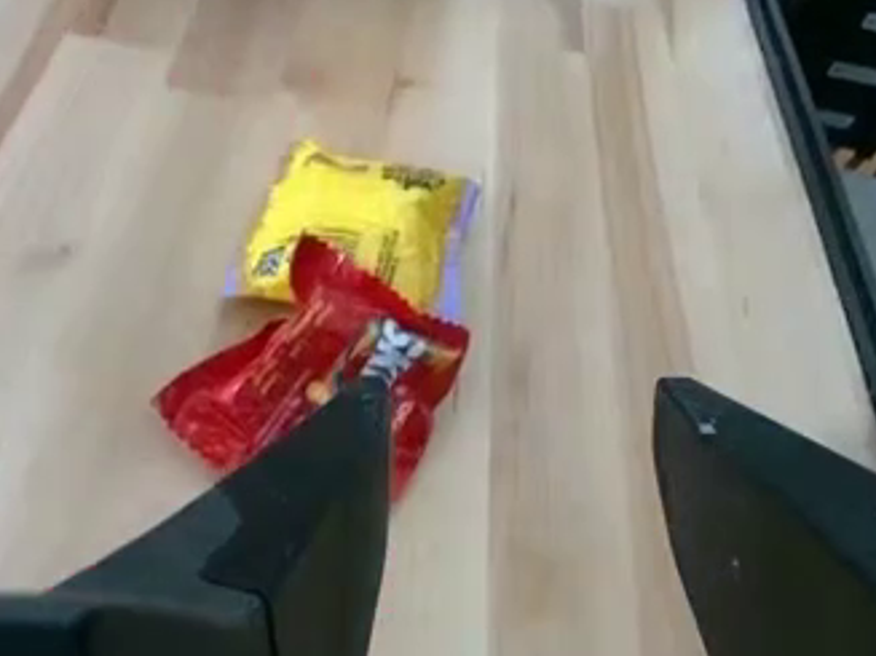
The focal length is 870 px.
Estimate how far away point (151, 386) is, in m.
0.25
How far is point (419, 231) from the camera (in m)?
0.29
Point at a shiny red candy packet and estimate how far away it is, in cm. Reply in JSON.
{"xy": [245, 397], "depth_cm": 24.6}
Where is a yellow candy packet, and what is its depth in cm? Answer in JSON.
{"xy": [381, 210], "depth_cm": 29.3}
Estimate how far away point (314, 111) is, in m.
0.35
